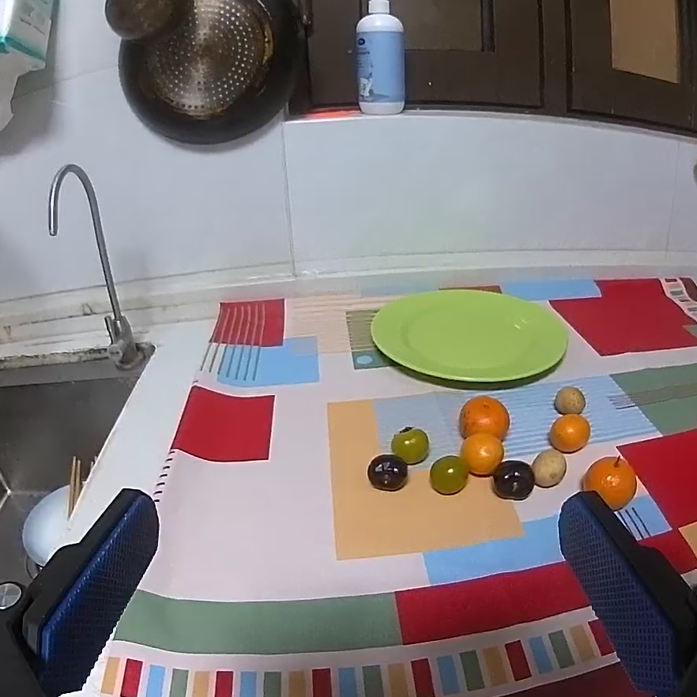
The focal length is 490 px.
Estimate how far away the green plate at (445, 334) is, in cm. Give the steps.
Real size ~ 21.9 cm
Edges: (371, 327), (567, 344)
Apparent size = sqrt((567 - 371)**2 + (344 - 327)**2) = 197 px
Distance from the camera = focal length * real size / apparent size = 490 * 21.9 / 197 = 54.5 cm
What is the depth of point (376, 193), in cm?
59.7
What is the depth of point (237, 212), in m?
0.592
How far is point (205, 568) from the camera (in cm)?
28.6
